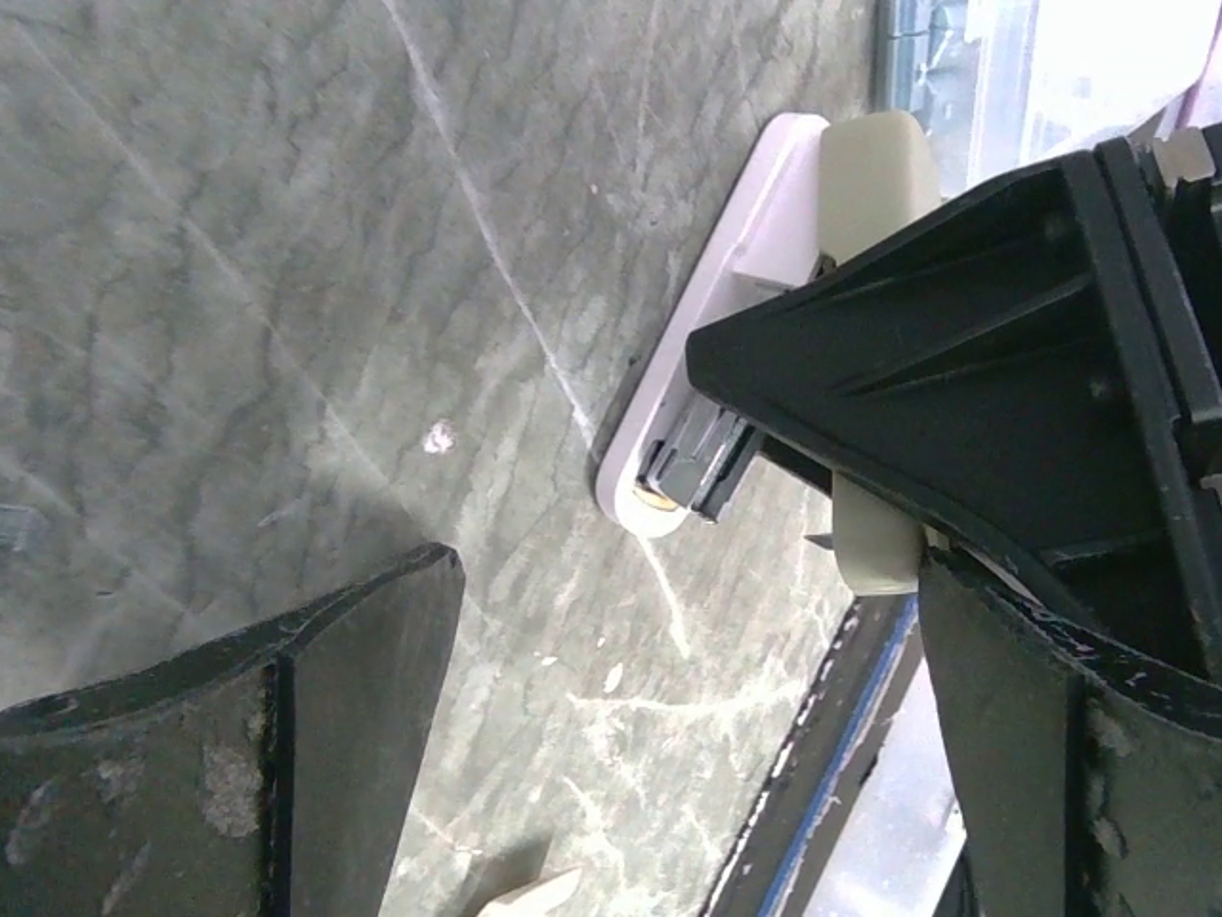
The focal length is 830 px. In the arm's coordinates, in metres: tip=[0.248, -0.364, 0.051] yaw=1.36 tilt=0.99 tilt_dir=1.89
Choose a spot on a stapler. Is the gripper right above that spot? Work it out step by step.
Stapler: pixel (722, 268)
Where the gripper would land: (533, 494)
Offset right in the image: about 0.054 m
Offset up in the image: about 0.039 m
Image right, in the arm's axes = (cos(yaw), sin(yaw)) = (cos(1.36), sin(1.36)) = (0.209, 0.978)
Image up, in the arm's axes = (-sin(yaw), cos(yaw)) = (-0.978, 0.209)
Move = offset right * image right + offset up * image up = 0.054 * (0.209, 0.978) + 0.039 * (-0.978, 0.209) = (-0.027, 0.061) m
New position = tip + move = (0.248, -0.364) + (-0.027, 0.061) = (0.221, -0.303) m
Length of the move = sqrt((-0.027)^2 + 0.061^2) = 0.067 m
Lined up (within 0.02 m)? 0.067 >= 0.02, so no
